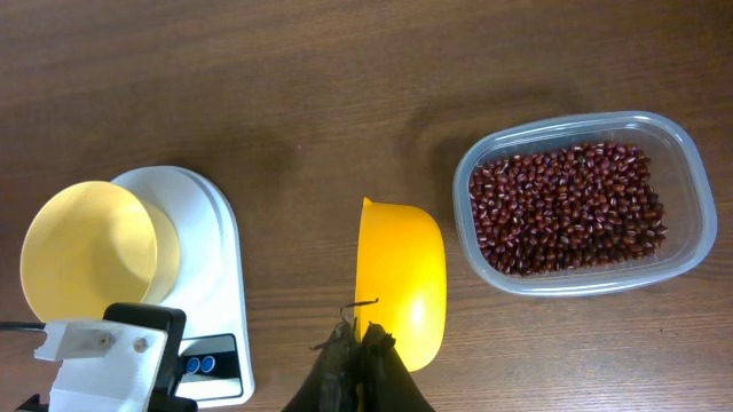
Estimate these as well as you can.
<question>I'd like to know the width of the bowl at (x=639, y=127). [centimetres]</question>
<answer>Approx. 16.4 cm.</answer>
<question>Distance of the bright yellow scoop at (x=401, y=262) from the lens? [centimetres]</question>
<answer>Approx. 11.8 cm.</answer>
